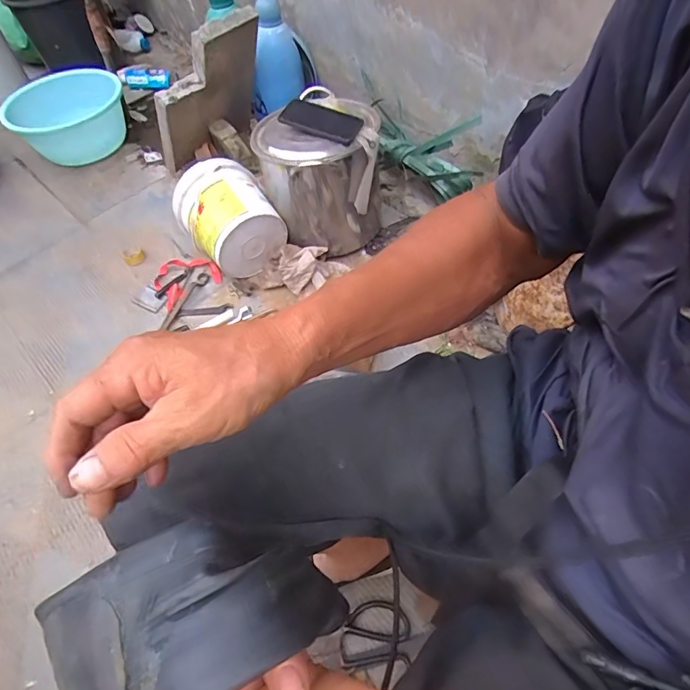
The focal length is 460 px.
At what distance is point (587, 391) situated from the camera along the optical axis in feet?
0.988

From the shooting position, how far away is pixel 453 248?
32.9 cm

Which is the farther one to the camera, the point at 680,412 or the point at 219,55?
the point at 219,55

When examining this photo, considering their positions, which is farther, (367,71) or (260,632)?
(367,71)

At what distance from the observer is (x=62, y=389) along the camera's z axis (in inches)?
38.44

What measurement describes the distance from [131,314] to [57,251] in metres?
0.327

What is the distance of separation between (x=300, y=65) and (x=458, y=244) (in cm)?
113.4

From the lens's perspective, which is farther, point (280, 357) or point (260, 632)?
point (280, 357)

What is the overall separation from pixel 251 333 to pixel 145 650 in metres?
0.141

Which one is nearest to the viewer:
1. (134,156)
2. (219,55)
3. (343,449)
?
(343,449)

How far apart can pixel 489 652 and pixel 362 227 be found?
3.123 ft

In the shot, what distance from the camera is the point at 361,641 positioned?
651 millimetres

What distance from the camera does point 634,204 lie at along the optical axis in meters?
0.229

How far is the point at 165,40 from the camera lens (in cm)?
175.1

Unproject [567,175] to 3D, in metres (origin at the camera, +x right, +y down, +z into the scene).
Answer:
(0.133, -0.101, 0.275)

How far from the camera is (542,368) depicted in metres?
0.391

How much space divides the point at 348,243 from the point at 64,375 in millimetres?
692

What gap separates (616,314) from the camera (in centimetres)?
25.1

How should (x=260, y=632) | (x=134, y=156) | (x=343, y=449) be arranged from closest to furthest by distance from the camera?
(x=260, y=632) → (x=343, y=449) → (x=134, y=156)

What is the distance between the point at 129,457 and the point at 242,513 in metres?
0.137

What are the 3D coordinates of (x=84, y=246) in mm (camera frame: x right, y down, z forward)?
(-663, -250, 1175)

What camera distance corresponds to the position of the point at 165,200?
4.046 feet

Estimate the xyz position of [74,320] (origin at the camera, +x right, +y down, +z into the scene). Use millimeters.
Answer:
(-609, -56, 1040)
